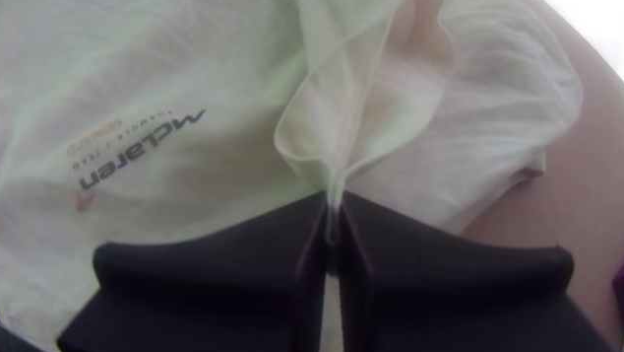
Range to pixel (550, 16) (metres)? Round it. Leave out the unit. 0.28
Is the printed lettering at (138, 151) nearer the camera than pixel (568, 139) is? yes
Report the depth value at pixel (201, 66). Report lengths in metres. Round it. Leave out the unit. 0.19
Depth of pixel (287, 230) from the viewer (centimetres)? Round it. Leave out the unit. 7
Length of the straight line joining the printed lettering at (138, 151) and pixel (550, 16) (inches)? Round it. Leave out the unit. 16
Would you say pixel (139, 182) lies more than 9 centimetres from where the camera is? yes
